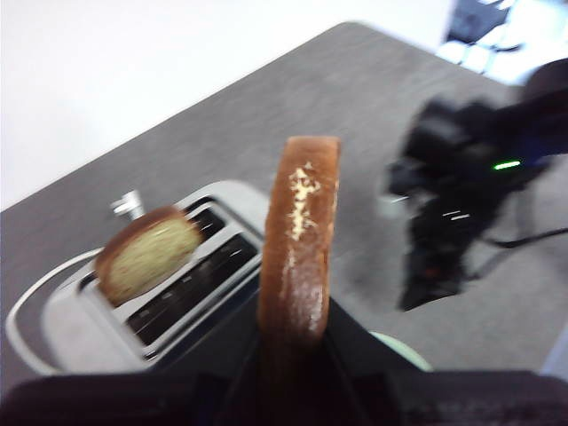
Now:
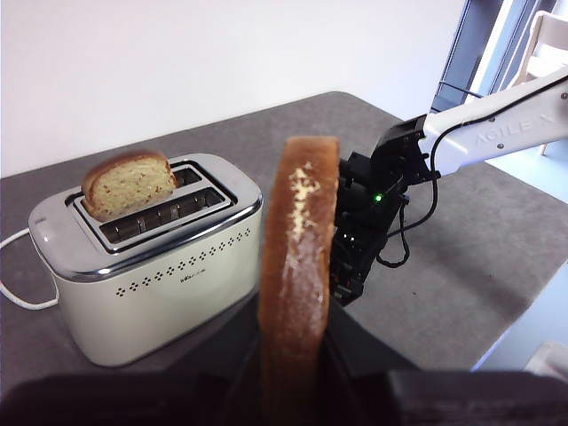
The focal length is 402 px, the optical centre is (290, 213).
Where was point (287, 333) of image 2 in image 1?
moved
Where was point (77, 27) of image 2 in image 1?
[36, 26]
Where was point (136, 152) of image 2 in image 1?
[150, 218]
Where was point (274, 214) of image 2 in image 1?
moved
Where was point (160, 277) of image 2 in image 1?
hidden
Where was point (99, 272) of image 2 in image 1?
hidden
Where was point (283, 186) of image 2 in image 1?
moved
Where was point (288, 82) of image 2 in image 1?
[290, 25]
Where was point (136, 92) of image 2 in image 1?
[121, 82]
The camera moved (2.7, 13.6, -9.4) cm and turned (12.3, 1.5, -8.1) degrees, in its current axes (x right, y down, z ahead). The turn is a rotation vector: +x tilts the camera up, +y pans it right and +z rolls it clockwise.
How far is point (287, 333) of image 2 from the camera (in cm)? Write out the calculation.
Match in image 1: it moved, so can't triangulate
Depth by eye: about 9.0 cm
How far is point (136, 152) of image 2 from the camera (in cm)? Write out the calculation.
Match in image 1: (150, 218)
Lens distortion: small
Without the rotation = (150, 218) rotated by (-12.3, -1.5, 8.1) degrees = (130, 285)
Disparity in y = 285 - 152 = 133 px
Pixels from centre = 285 - 213 = 72 px
Depth = (focal length * move down - pixels from centre * move ahead) / disparity = (402 * 13.6 - 72 * (-9.4)) / 133 = (5467.2 - (-676.8)) / 133 = 6144 / 133 = 46.2 cm
